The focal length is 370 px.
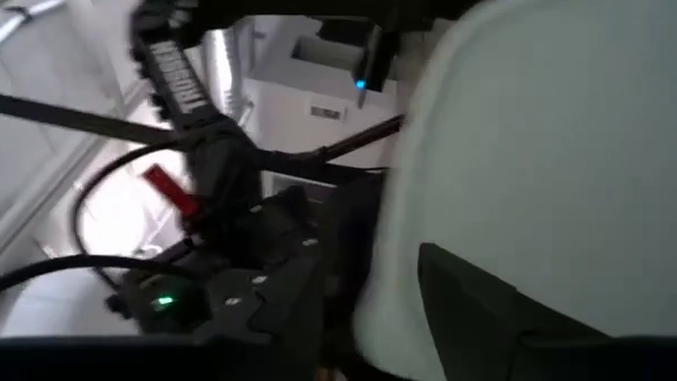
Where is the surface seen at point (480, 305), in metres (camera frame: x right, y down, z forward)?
(0.027, 0.021, 0.068)

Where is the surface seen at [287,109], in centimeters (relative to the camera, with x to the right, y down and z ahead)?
(-58.5, -92.5, 417.7)

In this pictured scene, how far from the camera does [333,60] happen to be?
4349 millimetres

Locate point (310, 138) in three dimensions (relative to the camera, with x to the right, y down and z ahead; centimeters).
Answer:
(-32.1, -60.0, 424.6)

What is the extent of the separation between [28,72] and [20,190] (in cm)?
68.7

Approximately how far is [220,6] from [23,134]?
7.935 ft

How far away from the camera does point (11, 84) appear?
1.961 meters

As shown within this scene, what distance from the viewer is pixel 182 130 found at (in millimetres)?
291

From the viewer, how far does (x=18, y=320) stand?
2.031 m

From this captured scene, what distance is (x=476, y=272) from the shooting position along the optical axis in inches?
3.20

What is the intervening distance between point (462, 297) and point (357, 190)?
98mm

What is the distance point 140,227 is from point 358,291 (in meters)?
3.548

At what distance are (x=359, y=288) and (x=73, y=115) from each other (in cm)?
72.7

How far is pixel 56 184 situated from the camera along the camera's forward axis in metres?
2.176

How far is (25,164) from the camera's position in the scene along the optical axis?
2.149 m

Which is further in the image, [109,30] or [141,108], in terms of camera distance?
[141,108]

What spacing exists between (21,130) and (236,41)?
2.236 m

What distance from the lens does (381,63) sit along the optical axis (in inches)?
36.19

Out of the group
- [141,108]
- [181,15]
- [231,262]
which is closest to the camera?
[231,262]

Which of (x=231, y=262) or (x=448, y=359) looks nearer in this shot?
(x=448, y=359)

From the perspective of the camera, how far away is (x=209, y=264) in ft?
0.796

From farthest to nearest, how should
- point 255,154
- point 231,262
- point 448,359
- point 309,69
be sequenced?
1. point 309,69
2. point 255,154
3. point 231,262
4. point 448,359
